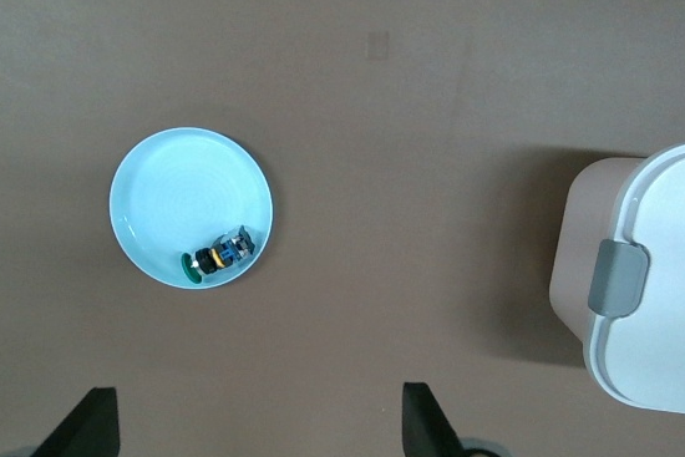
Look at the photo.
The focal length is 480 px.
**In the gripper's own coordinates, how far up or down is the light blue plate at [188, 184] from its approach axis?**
It's 5.9 cm up in the gripper's frame.

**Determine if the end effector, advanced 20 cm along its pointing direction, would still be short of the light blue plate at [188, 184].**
Yep

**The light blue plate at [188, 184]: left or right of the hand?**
Left, that's it.

